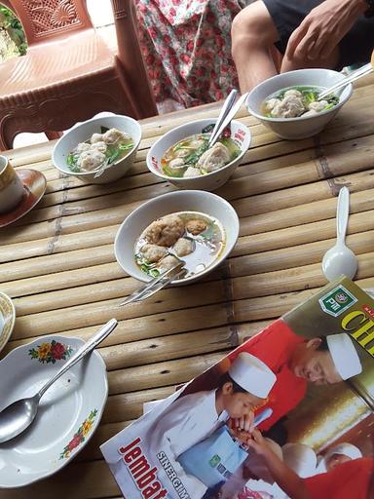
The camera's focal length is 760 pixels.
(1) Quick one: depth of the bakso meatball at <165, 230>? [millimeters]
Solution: 969
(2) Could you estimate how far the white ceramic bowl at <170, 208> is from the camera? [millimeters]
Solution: 1018
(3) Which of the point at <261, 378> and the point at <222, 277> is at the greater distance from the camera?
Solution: point at <222, 277>
